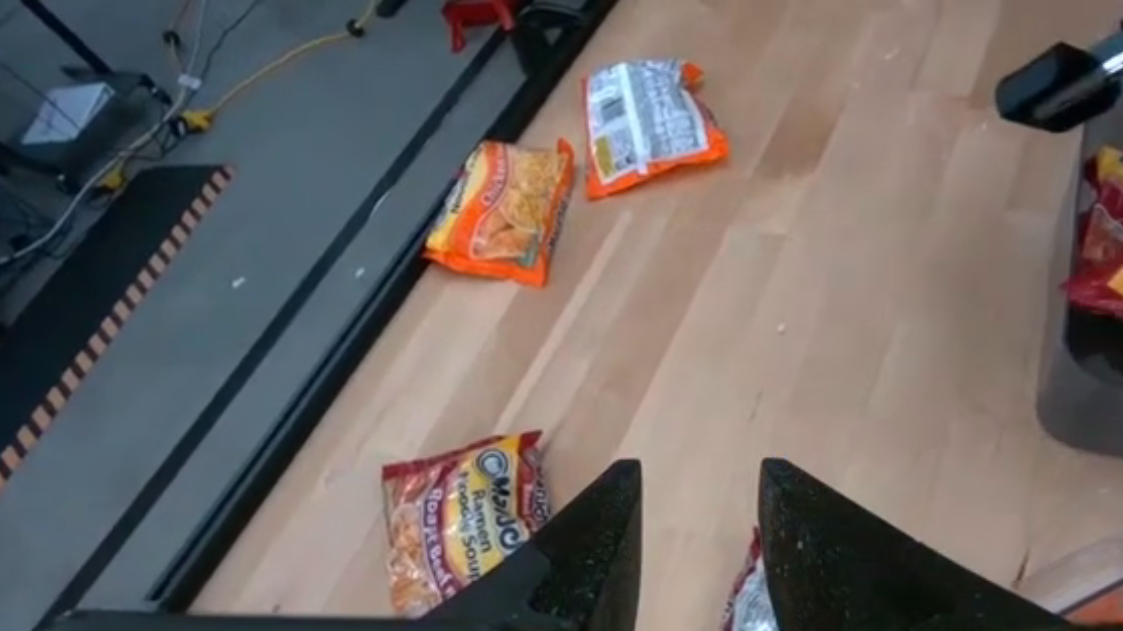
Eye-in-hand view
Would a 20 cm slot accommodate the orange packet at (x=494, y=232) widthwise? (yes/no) Yes
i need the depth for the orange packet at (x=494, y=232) 0.527 m
